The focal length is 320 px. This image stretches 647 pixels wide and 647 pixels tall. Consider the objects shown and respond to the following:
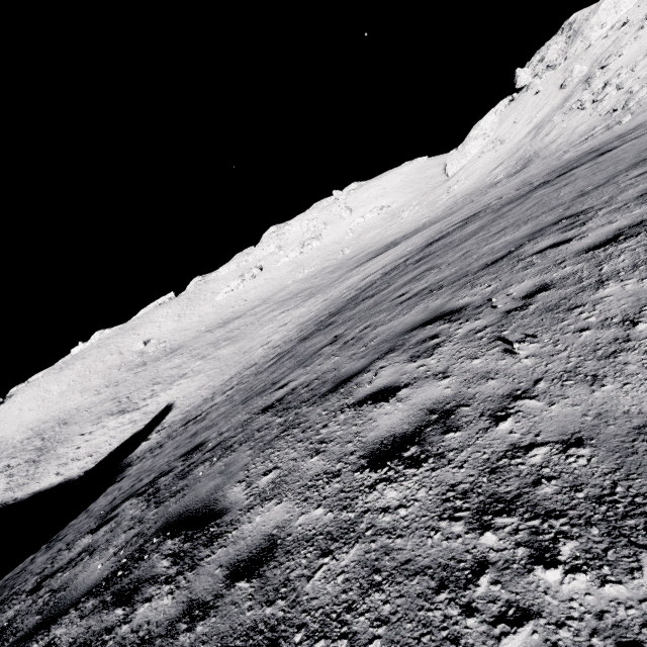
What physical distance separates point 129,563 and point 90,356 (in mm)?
79026

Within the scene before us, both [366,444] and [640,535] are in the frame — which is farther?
[366,444]

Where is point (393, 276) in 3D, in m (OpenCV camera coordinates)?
(3.36, -2.25, 15.46)

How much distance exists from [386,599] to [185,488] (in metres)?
3.94

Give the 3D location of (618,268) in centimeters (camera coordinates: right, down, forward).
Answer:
(312, -58, 342)

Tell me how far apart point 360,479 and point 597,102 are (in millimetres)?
50804

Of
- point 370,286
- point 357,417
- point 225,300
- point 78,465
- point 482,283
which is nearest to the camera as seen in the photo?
point 357,417

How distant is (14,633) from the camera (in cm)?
350

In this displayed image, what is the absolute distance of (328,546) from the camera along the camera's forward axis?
2.13 metres

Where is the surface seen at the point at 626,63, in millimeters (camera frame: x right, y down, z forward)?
(33138, -28491, 35406)

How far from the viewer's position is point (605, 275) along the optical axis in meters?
3.44

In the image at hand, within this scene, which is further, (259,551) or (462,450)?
(259,551)

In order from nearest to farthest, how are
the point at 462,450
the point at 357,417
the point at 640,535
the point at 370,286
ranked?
the point at 640,535 < the point at 462,450 < the point at 357,417 < the point at 370,286

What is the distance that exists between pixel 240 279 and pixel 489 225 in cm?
6663

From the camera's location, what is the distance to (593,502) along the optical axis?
1.52 m

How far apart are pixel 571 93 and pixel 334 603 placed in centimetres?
6078

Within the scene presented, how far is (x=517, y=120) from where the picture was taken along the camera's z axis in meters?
51.4

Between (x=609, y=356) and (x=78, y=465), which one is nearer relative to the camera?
(x=609, y=356)

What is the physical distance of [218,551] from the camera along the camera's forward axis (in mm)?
2697

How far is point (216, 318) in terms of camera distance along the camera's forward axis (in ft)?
210

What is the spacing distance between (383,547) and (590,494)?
1.11 metres

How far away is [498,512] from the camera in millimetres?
1729

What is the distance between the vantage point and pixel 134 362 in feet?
192
